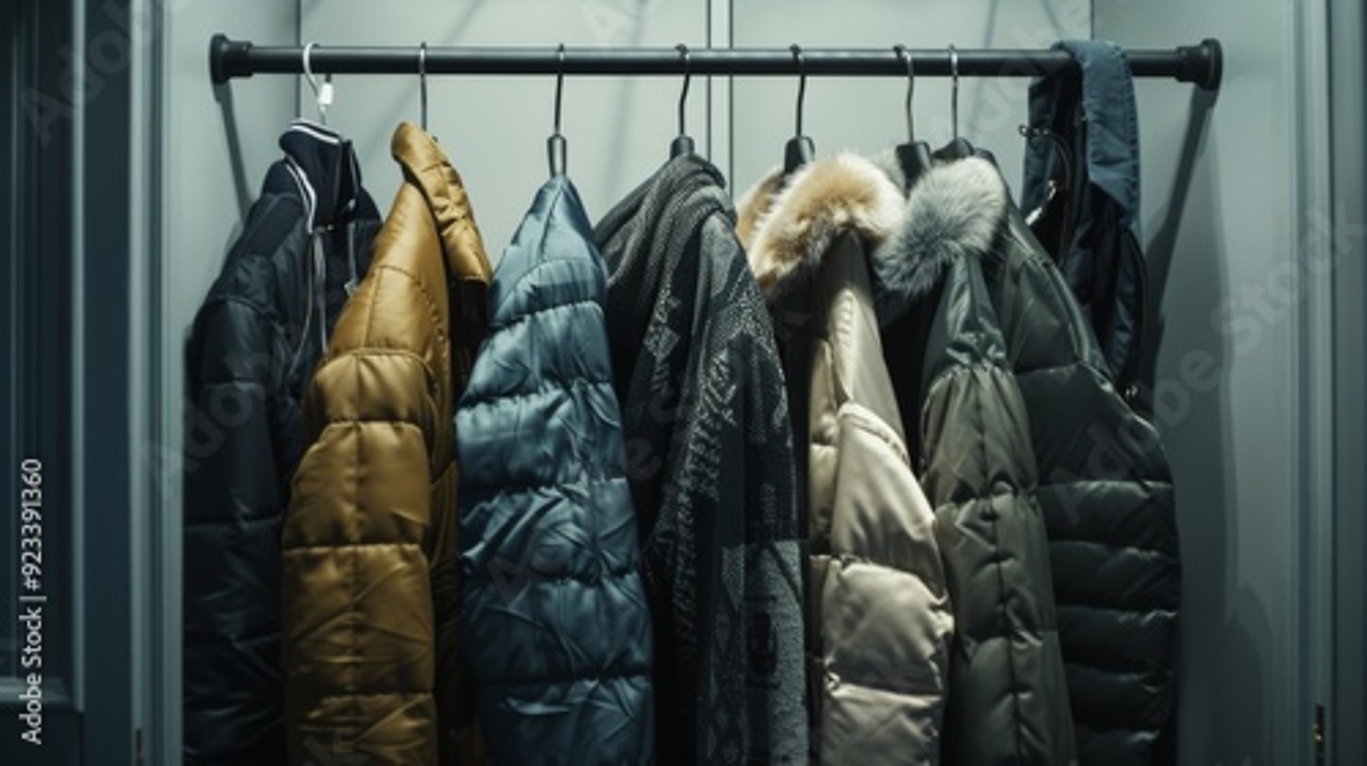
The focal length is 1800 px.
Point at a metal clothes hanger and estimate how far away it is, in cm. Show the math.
Location: (911, 149)
Opposite edges: (906, 47), (914, 184)
Apparent size = √((914 - 906)² + (184 - 47)²) = 137 px
Actual size ≈ 15.6 cm
Depth = focal length × actual size / apparent size = 1800 × 15.6 / 137 = 205.0 cm
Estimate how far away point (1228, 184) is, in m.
1.99
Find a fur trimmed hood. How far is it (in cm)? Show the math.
Location: (813, 217)
Opposite edges: (747, 247), (889, 179)
Apparent size = √((889 - 747)² + (247 - 179)²) = 157 px
Actual size ≈ 17.0 cm
Depth = focal length × actual size / apparent size = 1800 × 17.0 / 157 = 194.9 cm
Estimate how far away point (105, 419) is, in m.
1.72
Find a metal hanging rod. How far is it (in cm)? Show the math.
Location: (701, 61)
Opposite edges: (209, 61), (1217, 61)
Apparent size = 1217 - 209 = 1008 px
Actual size ≈ 114.2 cm
Depth = focal length × actual size / apparent size = 1800 × 114.2 / 1008 = 203.9 cm
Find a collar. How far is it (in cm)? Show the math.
Location: (936, 228)
Opposite edges: (878, 318), (988, 162)
Apparent size = √((988 - 878)² + (318 - 162)²) = 191 px
Actual size ≈ 20.6 cm
Depth = focal length × actual size / apparent size = 1800 × 20.6 / 191 = 194.1 cm
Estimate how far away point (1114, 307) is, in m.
2.05
